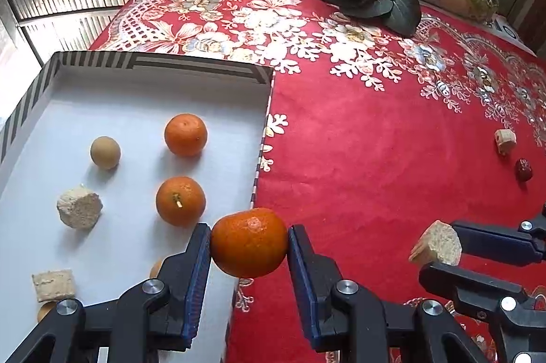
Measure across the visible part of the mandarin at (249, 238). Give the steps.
True size: about 2.8 cm
Opposite edges: (249, 209), (249, 278)
Size in pixels = 278 - 209 = 69 px
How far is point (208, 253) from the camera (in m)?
0.11
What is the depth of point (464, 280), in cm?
9.2
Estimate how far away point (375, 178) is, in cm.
22.0
